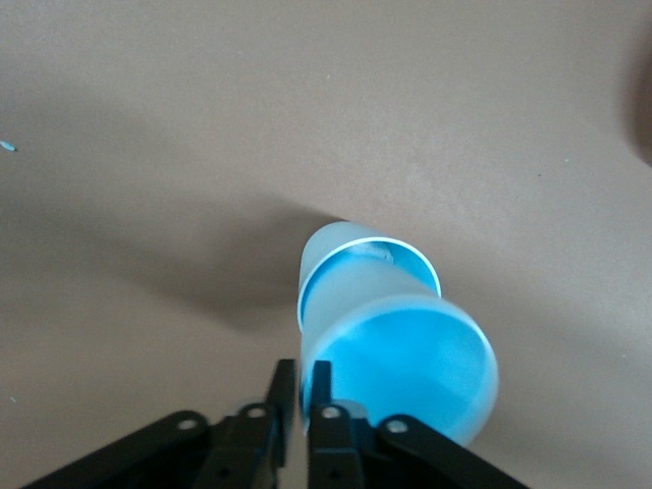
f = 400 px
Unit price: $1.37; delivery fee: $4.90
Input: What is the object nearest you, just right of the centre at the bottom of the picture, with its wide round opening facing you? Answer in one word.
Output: Cup
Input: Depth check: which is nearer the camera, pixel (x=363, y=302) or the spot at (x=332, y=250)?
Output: Pixel (x=363, y=302)
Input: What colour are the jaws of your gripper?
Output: Your gripper's jaws are black, so mine are black.
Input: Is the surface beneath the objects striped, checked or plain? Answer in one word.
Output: Plain
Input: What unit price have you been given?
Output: The unit price I've been given is $1.37.
